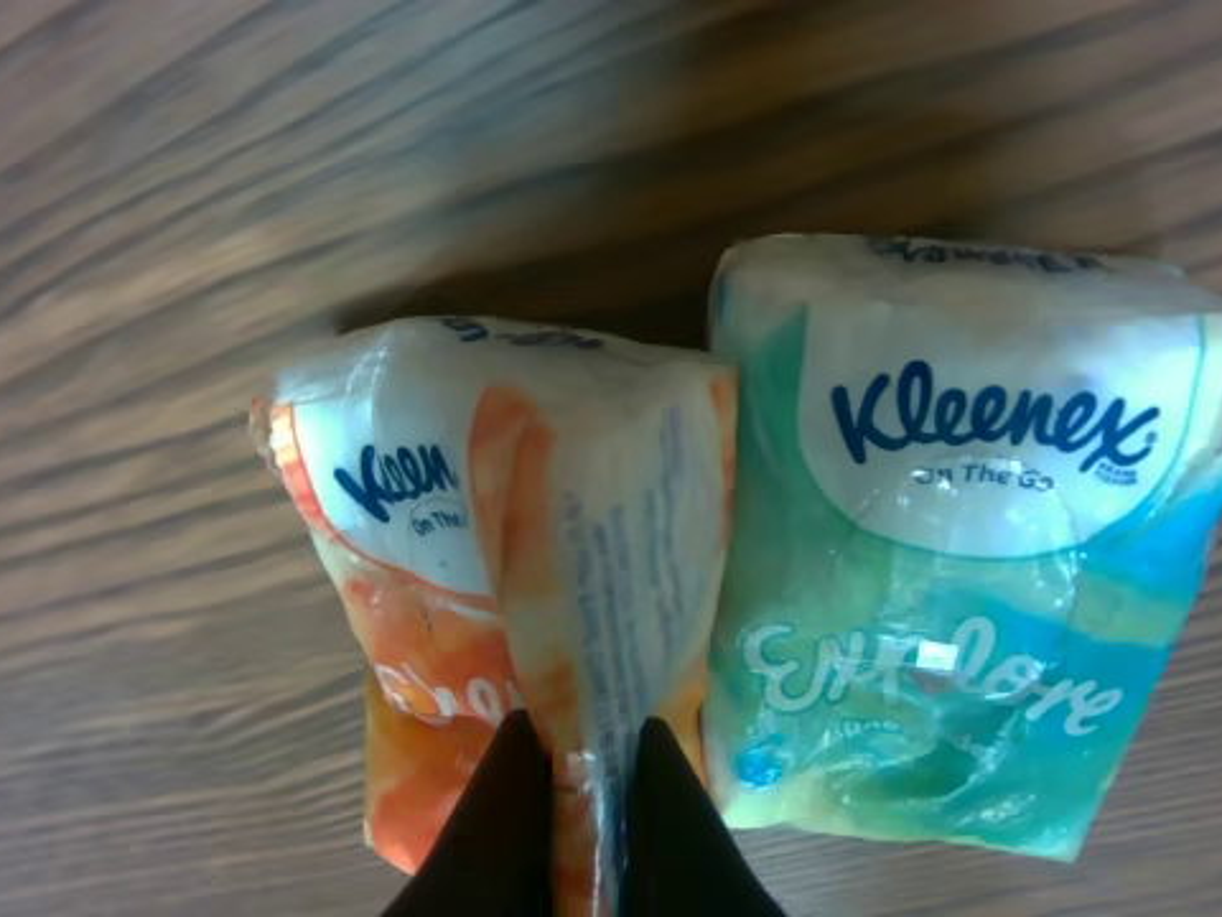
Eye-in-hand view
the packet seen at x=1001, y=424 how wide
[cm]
Around 5.0 cm across.
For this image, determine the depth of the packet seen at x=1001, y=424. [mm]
It's roughly 81 mm from the lens.
